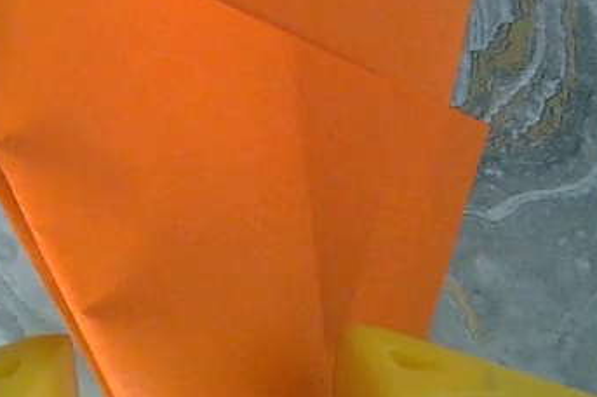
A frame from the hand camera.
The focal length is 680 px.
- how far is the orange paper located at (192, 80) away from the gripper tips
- 4.1 centimeters
